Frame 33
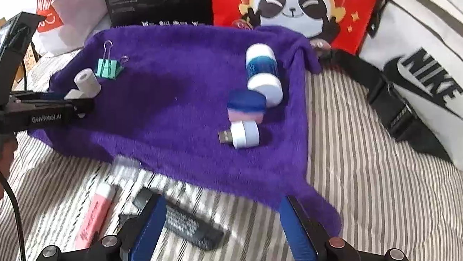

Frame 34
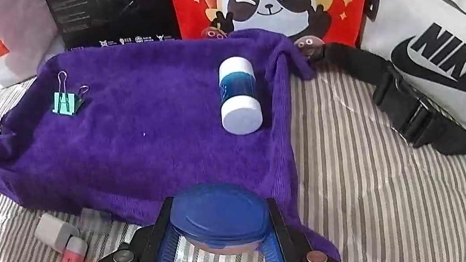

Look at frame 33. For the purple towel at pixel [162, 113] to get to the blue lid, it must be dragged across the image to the right.
